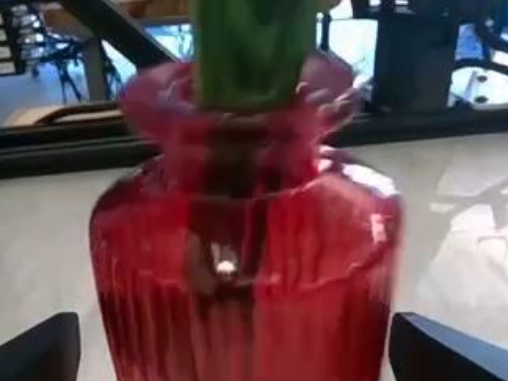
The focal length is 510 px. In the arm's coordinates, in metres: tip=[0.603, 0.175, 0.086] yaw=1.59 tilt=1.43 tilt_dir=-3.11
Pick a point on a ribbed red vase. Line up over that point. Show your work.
Ribbed red vase: pixel (240, 303)
Going straight down, the gripper lands: below the image
Offset right in the image: about -0.003 m
Offset up in the image: about -0.029 m (measured in the arm's xy plane; from this camera angle, the point appears above the landing spot)
Image right, in the arm's axes = (cos(yaw), sin(yaw)) = (cos(1.59), sin(1.59)) = (-0.019, 1.000)
Image up, in the arm's axes = (-sin(yaw), cos(yaw)) = (-1.000, -0.019)
Move = offset right * image right + offset up * image up = -0.003 * (-0.019, 1.000) + (-0.029) * (-1.000, -0.019) = (0.029, -0.002) m
Goal = tip + move = (0.603, 0.175) + (0.029, -0.002) = (0.632, 0.173) m
Length of the move = sqrt(0.029^2 + (-0.002)^2) = 0.029 m
Already lined up (within 0.02 m)? 0.029 >= 0.02, so no
